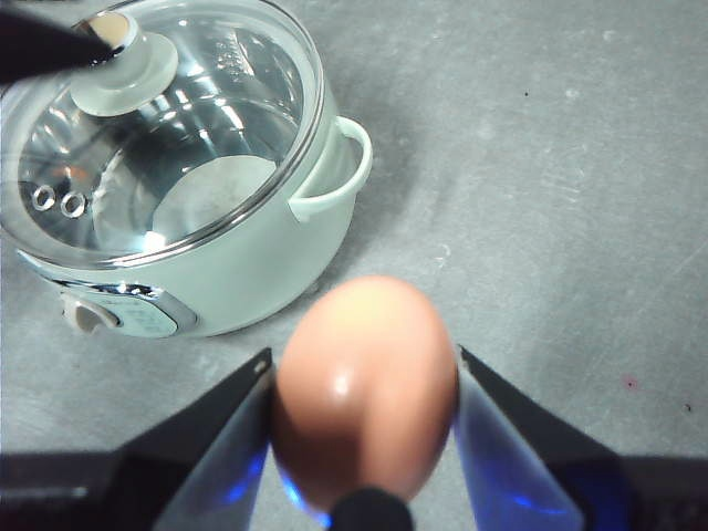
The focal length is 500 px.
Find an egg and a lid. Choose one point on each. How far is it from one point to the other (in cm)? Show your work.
Egg: pixel (365, 404), depth ≈ 9.9 cm
Lid: pixel (138, 154), depth ≈ 43.5 cm
Difference across the image ≈ 23.1 cm
Depth difference = 43.5 − 9.9 = 33.6 cm
Straight-line distance = √(difference across the image² + depth difference²) = √(23.1² + 33.6²) = 40.8 cm
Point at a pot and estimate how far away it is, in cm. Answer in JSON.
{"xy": [183, 177], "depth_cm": 45.8}
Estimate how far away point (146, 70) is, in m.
0.30
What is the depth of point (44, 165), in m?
0.37
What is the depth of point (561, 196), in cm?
41.7
